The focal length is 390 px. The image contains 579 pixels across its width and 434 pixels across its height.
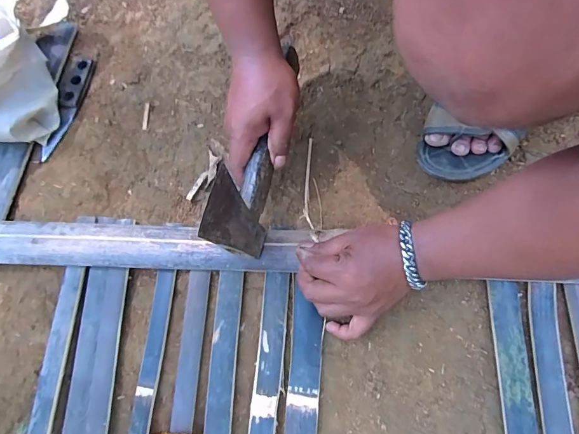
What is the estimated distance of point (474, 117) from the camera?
0.619 ft

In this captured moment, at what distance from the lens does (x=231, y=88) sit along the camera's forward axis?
1.344 feet

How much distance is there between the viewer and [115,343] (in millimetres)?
444

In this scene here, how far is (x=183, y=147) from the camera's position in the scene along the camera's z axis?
1.705ft

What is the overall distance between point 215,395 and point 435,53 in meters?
0.38

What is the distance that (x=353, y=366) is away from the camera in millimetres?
416

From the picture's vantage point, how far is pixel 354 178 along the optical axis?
1.620 feet

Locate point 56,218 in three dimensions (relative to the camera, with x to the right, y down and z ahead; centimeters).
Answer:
(-29.0, 0.3, 51.4)

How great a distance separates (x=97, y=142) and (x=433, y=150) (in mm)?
437

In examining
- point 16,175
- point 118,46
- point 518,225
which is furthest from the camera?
point 118,46

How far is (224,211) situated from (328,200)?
0.17m

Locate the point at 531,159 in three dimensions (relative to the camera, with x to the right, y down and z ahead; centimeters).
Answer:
(30.4, -7.2, 46.4)

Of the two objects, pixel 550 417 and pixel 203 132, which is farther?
pixel 203 132

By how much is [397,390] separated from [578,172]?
288 mm

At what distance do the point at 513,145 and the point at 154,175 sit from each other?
0.45 meters

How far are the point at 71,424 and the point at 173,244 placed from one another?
0.21m

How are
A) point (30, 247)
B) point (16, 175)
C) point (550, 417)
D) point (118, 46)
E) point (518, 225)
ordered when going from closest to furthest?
1. point (518, 225)
2. point (550, 417)
3. point (30, 247)
4. point (16, 175)
5. point (118, 46)

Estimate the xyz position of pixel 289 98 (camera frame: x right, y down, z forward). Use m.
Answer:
(0.002, -0.119, 0.400)

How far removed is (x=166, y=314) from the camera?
450mm

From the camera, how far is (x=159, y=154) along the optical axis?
52.5 centimetres

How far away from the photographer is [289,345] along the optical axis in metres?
0.42

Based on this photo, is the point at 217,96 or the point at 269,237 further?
the point at 217,96

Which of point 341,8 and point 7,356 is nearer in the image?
point 7,356
